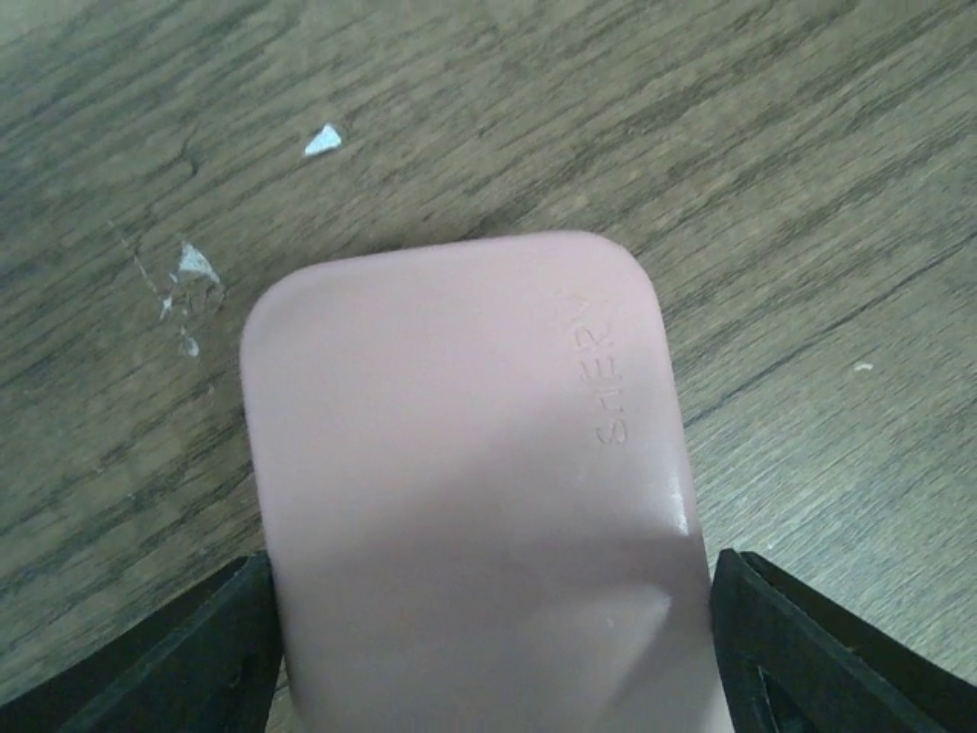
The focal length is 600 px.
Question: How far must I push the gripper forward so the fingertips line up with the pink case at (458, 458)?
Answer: ~0.5cm

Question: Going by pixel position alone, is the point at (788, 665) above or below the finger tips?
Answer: Below

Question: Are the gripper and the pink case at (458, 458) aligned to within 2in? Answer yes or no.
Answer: Yes

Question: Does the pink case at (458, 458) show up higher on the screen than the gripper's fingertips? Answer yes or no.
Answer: Yes

